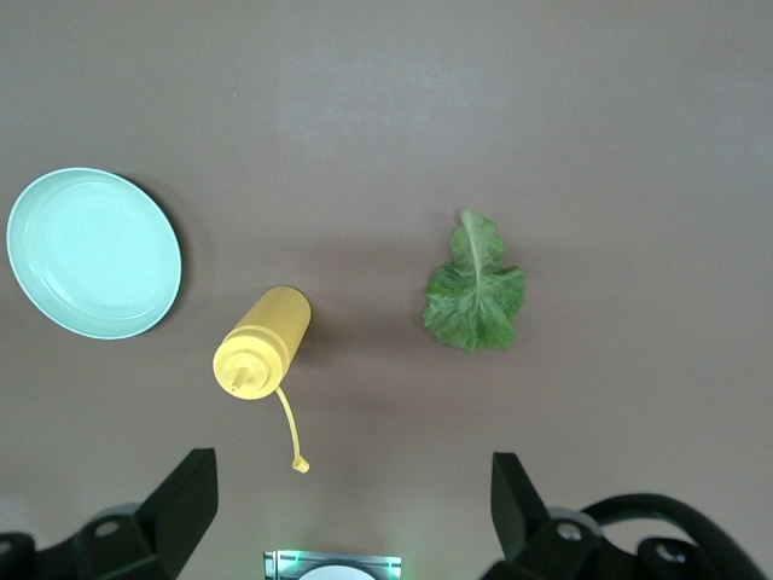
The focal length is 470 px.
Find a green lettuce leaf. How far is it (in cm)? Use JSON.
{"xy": [474, 295], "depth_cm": 53.7}
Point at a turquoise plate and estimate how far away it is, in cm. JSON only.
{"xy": [92, 244], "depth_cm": 54.4}
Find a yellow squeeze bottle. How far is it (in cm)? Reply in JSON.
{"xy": [254, 357], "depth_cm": 39.6}
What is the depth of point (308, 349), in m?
0.579
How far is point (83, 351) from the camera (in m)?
0.587
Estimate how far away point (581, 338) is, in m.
0.565
